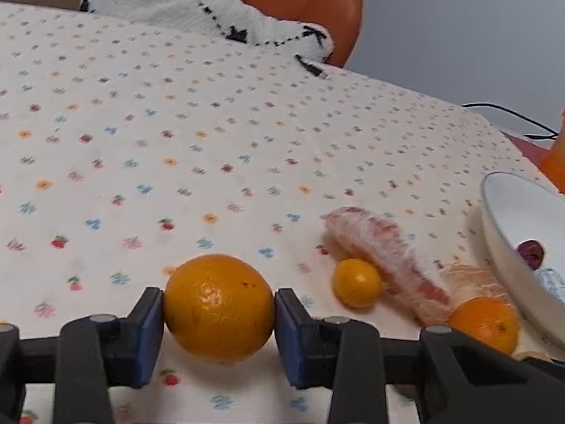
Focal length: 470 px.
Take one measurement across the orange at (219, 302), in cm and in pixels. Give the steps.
Physical size ≈ 3.5 cm
Edges: (219, 254), (219, 362)
Size in pixels = 362 − 254 = 108 px
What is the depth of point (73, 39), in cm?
38.5
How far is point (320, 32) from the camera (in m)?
0.839
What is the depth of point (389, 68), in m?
1.572
